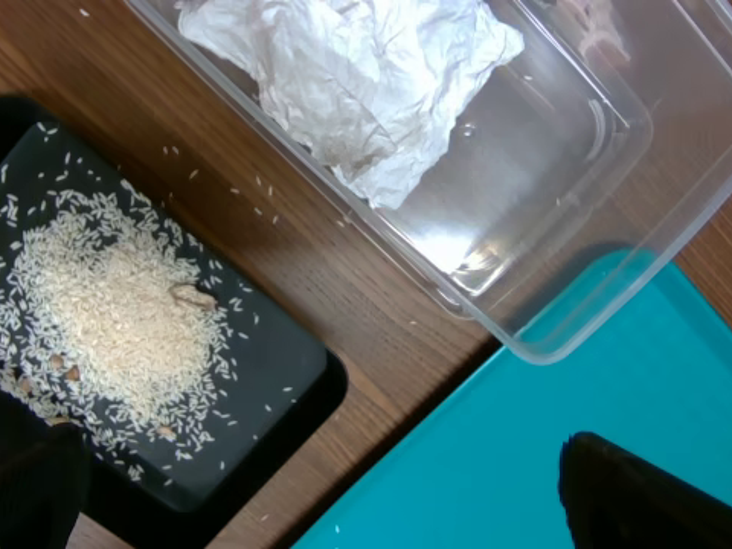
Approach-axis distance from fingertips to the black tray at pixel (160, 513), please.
around 17.9 centimetres

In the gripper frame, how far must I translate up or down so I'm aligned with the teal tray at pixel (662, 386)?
down by 17.0 centimetres

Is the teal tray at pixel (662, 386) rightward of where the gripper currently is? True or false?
true

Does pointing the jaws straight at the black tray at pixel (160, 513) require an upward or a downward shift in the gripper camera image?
down

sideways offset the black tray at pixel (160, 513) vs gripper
left by 12.2 centimetres

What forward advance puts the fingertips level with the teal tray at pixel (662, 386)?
around 23.2 centimetres

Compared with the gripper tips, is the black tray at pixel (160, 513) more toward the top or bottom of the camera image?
bottom

